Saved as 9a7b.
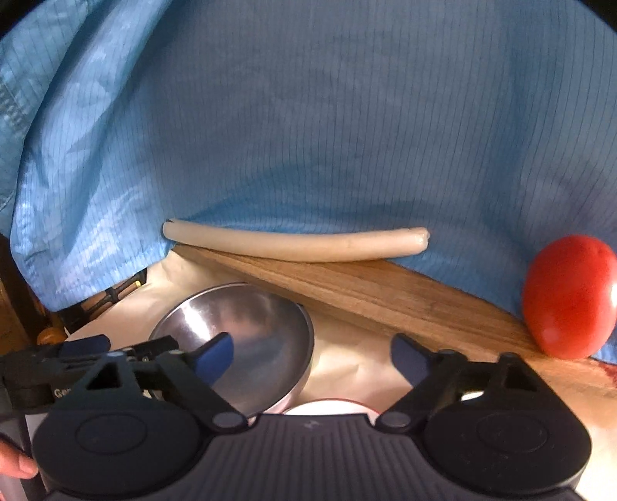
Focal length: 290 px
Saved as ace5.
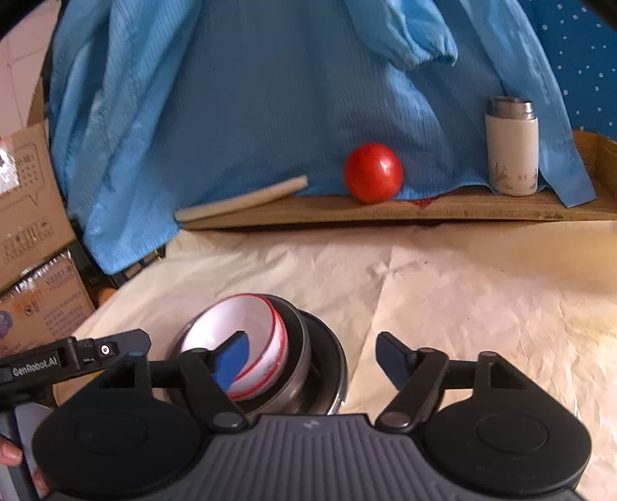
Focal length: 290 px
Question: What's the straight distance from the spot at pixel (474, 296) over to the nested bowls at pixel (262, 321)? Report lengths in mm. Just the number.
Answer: 203

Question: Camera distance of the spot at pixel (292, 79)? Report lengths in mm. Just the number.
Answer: 319

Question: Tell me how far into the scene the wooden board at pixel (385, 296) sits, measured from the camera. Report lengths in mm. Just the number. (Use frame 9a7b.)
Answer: 184

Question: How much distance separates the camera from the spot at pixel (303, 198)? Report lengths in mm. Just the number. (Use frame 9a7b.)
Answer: 229

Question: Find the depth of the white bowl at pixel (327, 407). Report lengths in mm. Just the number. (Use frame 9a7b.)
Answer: 162

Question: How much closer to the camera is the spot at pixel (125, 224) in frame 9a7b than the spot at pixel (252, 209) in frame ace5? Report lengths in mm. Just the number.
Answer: 176

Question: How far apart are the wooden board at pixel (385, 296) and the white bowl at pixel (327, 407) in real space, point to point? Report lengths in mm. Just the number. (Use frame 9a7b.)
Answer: 82

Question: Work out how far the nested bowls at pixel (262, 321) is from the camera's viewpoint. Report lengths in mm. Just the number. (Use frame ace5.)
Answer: 201

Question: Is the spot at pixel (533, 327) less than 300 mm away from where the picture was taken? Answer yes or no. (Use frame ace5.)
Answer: yes

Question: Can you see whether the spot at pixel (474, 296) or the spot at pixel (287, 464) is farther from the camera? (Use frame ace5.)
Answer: spot at pixel (474, 296)

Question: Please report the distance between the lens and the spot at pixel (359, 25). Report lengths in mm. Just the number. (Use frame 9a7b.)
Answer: 128

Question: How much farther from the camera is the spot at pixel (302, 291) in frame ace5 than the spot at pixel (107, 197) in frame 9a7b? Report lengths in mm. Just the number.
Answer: 121

